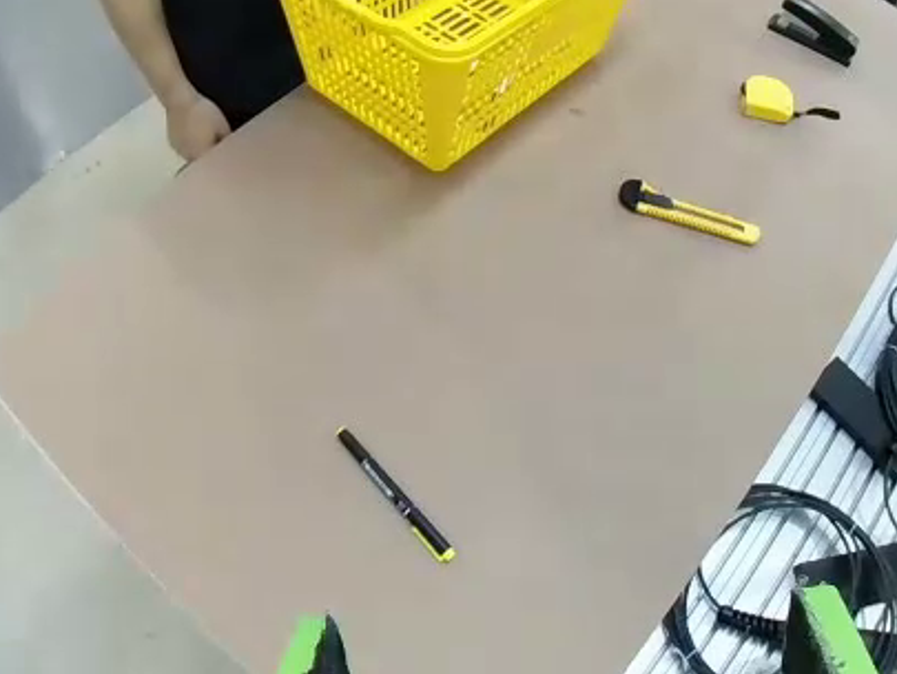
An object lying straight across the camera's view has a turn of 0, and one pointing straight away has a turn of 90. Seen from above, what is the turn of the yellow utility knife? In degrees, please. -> 21 degrees
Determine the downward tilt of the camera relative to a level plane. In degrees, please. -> 60 degrees
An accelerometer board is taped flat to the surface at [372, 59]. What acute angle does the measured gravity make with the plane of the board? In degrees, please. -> 8 degrees
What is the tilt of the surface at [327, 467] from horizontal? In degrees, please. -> 0 degrees
